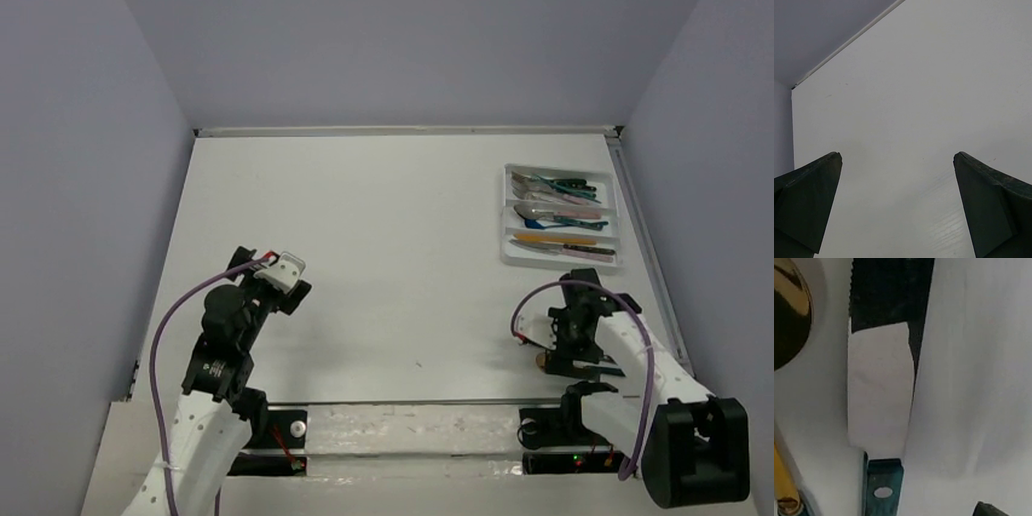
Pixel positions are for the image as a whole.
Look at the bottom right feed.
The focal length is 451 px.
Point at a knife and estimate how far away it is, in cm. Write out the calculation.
Location: (887, 383)
Endpoints: (847, 380), (913, 390)
Span in the image = sqrt((913 - 847)**2 + (390 - 380)**2) = 67 px
Actual span ~ 1.7 cm
Depth = focal length * actual span / span in the image = 451 * 1.7 / 67 = 11.4 cm
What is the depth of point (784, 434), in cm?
12.6
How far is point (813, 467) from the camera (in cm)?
14.1
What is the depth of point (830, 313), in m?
0.094
